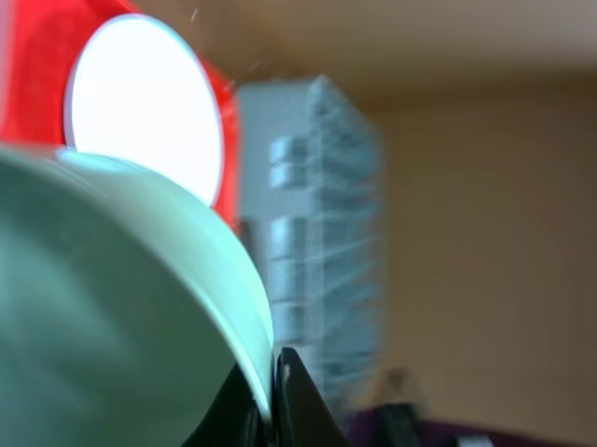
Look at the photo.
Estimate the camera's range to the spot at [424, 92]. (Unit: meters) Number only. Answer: 0.903
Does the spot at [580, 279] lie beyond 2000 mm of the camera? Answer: No
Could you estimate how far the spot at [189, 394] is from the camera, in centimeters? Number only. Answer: 12.7
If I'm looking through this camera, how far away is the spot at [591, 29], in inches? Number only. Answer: 25.3
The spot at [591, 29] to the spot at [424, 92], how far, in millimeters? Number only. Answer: 313
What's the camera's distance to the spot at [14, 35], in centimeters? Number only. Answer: 22.8
